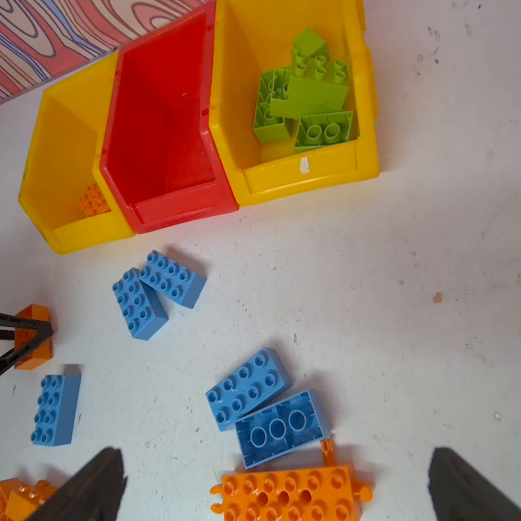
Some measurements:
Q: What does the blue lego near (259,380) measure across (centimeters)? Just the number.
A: 3.2
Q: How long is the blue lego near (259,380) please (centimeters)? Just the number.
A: 6.7
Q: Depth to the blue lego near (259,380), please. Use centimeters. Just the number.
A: 25.5
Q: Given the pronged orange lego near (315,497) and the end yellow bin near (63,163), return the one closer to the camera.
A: pronged orange lego
